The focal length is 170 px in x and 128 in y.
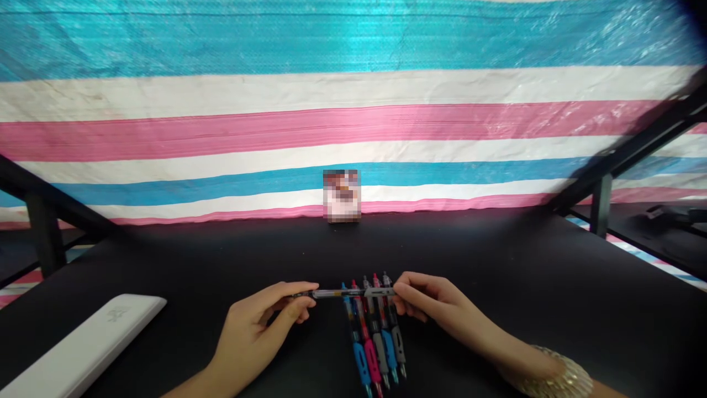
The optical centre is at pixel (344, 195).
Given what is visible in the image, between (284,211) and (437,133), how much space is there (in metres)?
0.394

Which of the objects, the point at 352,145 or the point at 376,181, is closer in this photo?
the point at 352,145

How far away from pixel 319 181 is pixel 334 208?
92mm

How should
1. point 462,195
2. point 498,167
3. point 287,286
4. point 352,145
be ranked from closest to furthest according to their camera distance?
point 287,286
point 352,145
point 498,167
point 462,195

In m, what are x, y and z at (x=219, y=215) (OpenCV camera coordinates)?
(-0.303, 0.064, 0.412)

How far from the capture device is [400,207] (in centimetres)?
43.9

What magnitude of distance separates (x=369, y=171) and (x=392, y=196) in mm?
100

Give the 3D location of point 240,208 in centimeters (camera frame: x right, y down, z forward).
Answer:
(-24.9, 4.2, 40.6)

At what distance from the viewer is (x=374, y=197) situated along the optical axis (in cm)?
40.9

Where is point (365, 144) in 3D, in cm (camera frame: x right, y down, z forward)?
(4.1, -12.7, 32.6)

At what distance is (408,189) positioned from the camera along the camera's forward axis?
402mm

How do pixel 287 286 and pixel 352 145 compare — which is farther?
pixel 352 145

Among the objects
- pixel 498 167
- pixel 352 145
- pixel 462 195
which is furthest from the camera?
pixel 462 195

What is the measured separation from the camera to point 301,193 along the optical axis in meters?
0.413

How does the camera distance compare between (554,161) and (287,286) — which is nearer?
(287,286)

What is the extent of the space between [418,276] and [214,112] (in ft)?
1.320

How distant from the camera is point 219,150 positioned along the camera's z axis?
0.280 m

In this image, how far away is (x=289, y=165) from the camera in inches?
13.20

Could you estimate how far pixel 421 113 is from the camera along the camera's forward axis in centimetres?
28.6

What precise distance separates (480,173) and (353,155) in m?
0.286

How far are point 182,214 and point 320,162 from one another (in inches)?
14.34

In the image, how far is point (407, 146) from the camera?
328 mm

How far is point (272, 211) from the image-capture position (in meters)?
0.419
